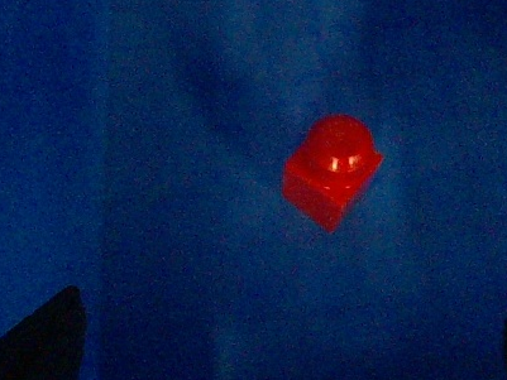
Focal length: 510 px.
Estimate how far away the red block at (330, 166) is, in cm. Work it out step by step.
Actual span ≈ 3.4 cm
Edge pixels: (303, 145), (363, 191)
Apparent span = √((363 − 303)² + (191 − 145)²) = 76 px
Distance from the camera = focal length × actual span ÷ apparent span = 510 × 3.4 ÷ 76 = 22.8 cm
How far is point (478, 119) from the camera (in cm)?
27.8
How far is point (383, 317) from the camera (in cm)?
24.0
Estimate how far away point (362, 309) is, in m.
0.242
